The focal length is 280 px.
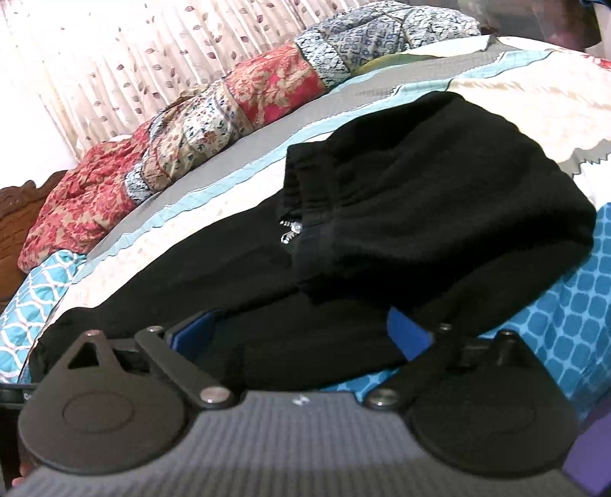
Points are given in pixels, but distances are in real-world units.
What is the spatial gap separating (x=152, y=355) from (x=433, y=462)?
74mm

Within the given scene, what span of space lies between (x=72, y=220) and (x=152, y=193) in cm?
40.3

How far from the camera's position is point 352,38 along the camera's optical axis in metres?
0.581

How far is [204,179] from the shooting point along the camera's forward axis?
22.78 inches

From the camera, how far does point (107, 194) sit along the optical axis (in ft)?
2.452

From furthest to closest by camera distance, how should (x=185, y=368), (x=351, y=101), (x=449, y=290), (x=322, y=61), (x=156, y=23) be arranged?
(x=156, y=23)
(x=322, y=61)
(x=351, y=101)
(x=449, y=290)
(x=185, y=368)

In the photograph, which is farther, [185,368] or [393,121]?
[393,121]

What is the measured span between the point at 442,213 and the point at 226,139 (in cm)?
66.1

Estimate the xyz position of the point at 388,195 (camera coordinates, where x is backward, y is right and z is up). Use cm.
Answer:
(-15.2, 5.0, 2.7)

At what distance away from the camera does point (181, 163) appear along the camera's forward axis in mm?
688

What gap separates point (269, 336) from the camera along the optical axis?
0.156 m

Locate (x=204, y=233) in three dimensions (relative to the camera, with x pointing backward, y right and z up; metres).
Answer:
(-0.272, -0.095, 0.010)

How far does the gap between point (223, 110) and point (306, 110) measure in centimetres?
21.9

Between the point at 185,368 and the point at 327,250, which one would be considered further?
the point at 327,250

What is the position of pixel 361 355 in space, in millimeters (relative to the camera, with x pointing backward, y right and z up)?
(-120, 28, -52)

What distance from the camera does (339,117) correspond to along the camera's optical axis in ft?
1.396

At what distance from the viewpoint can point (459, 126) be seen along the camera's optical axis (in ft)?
0.472

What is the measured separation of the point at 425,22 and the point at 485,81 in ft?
1.412

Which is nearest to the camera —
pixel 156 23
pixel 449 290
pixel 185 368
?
pixel 185 368

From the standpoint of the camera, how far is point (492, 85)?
0.825ft

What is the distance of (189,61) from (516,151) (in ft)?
4.564

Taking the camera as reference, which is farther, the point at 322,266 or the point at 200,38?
the point at 200,38

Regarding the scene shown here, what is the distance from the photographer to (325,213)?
168 mm
